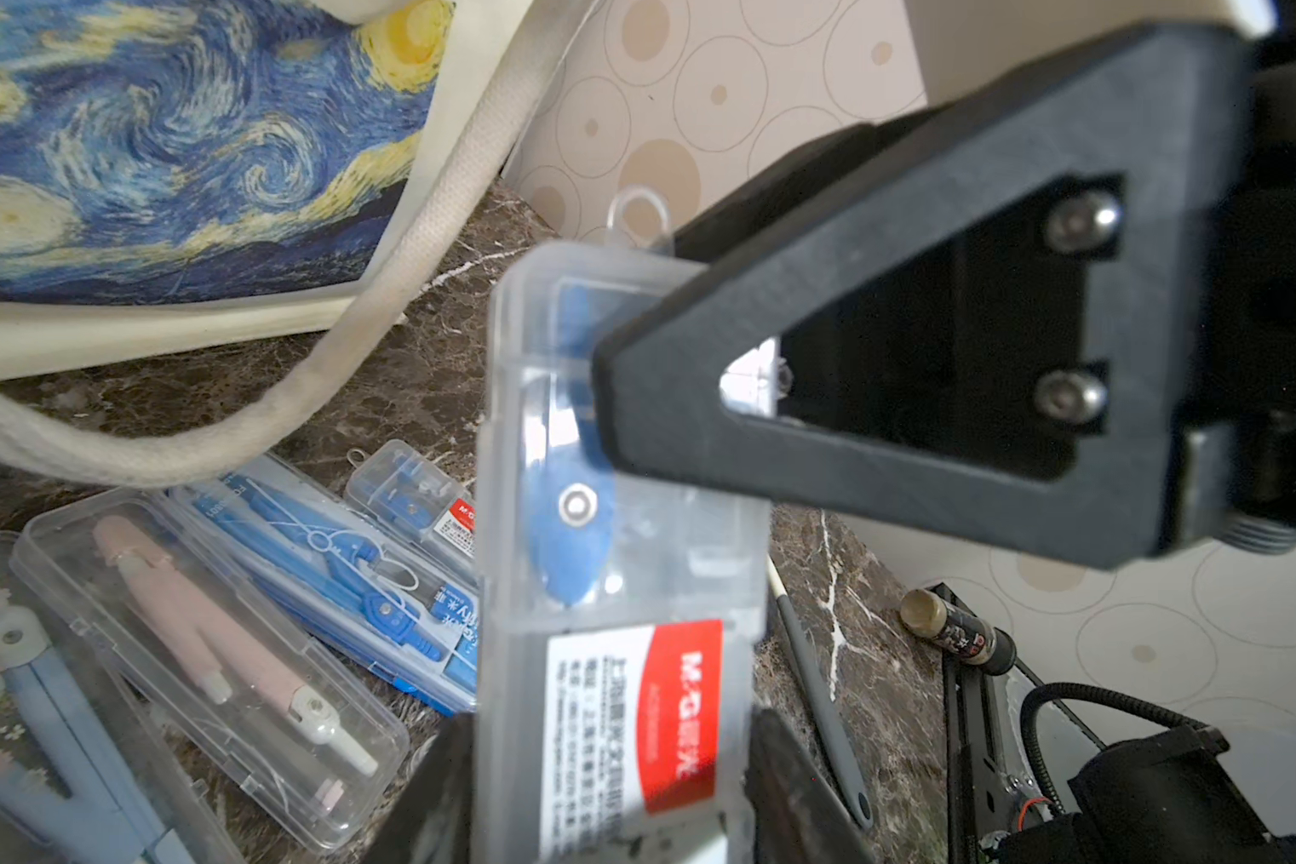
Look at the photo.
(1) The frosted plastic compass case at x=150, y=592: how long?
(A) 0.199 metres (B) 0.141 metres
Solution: B
